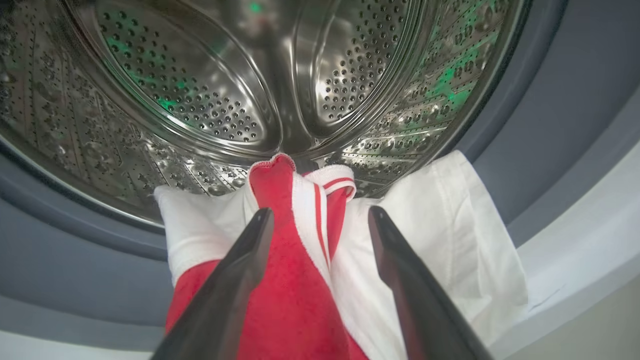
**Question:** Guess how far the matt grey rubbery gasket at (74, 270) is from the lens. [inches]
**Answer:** 5.4 inches

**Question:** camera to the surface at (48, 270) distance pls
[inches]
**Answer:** 5.0 inches

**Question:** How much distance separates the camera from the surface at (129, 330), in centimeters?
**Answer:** 13.7 centimeters

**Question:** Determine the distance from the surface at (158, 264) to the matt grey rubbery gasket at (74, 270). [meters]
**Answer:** 0.049 meters

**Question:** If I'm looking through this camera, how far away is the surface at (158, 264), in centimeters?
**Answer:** 17.9 centimeters

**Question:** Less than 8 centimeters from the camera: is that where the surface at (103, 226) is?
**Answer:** No

